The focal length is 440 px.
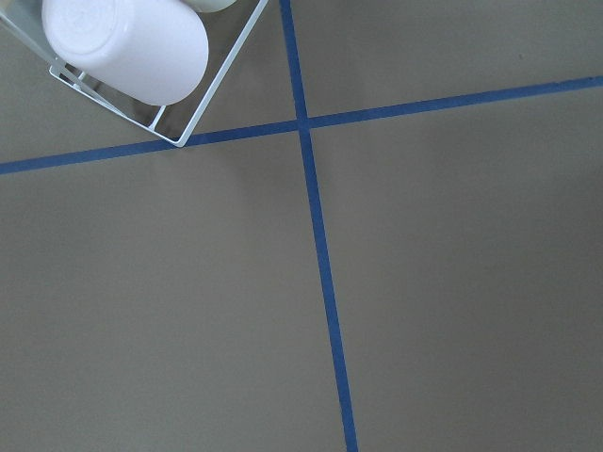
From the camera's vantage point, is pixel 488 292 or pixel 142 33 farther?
pixel 488 292

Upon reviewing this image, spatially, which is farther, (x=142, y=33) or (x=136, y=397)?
(x=136, y=397)

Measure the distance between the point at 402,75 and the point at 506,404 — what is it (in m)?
0.31

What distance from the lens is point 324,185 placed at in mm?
393

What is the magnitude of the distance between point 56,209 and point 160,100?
0.534 ft

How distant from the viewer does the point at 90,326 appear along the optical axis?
15.19 inches

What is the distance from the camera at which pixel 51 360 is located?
0.38 metres

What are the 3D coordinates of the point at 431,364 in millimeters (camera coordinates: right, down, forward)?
(114, 120, 385)

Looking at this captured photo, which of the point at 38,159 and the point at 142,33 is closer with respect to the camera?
the point at 142,33

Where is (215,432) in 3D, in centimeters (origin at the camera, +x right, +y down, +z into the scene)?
(-7.6, 17.8, 38.2)

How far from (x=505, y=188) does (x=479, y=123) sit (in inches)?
2.49

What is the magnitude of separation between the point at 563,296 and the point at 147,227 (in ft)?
1.23

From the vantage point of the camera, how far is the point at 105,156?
15.48 inches

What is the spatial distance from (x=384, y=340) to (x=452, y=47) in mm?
272

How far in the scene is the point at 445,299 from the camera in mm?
388

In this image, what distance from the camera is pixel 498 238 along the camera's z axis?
0.39 meters

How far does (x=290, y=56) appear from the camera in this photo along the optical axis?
398 millimetres

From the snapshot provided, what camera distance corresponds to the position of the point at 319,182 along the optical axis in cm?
39.3

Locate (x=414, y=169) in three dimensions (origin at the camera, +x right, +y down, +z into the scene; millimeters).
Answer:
(101, -54, 394)

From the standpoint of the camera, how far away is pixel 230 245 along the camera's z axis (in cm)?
39.0

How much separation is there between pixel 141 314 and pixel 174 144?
0.500 ft
